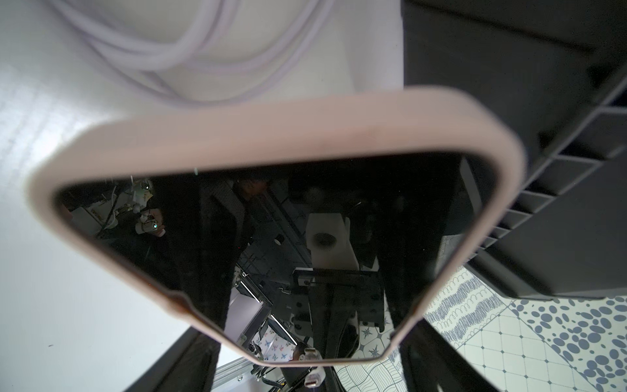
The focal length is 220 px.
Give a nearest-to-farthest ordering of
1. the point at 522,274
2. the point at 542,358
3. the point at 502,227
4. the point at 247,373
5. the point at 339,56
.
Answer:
the point at 339,56 → the point at 502,227 → the point at 522,274 → the point at 247,373 → the point at 542,358

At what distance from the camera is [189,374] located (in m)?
0.069

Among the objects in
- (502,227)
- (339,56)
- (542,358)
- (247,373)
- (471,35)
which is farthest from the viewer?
(542,358)

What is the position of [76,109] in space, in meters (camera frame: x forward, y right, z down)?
(0.076, -0.082, -0.027)

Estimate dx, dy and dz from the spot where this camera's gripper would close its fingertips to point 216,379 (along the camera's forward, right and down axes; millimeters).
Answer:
(278, -160, 251)

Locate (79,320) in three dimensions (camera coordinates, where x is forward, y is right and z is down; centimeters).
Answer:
(13.2, -13.9, 7.3)

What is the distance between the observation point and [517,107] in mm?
95

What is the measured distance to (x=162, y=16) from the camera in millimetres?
74

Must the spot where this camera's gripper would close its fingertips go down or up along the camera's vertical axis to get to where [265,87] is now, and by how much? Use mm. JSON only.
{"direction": "up", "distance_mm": 98}

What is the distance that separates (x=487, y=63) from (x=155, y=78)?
138mm

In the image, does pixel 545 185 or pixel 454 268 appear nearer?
pixel 454 268

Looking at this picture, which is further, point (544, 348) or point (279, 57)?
point (544, 348)

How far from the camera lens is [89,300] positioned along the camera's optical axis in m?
0.127

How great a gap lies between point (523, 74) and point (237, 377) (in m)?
0.561

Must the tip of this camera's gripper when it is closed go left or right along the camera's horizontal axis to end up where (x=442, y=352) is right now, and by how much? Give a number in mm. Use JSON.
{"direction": "right", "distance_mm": 39}

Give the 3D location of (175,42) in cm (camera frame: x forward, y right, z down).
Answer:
(8.0, -4.9, -5.1)

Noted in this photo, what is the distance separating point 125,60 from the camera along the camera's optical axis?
7.6 cm

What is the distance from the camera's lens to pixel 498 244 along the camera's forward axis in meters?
0.191

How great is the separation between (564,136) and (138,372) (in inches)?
13.56

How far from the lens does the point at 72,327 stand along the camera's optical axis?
133mm

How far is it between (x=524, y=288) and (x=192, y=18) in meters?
0.291

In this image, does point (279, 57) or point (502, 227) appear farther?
point (502, 227)

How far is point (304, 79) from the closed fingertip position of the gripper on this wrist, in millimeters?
108

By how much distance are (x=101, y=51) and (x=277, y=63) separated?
64mm

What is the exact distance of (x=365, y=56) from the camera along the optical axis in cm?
13.0

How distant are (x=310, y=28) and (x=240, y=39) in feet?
0.111

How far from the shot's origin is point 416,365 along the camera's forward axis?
7.9cm
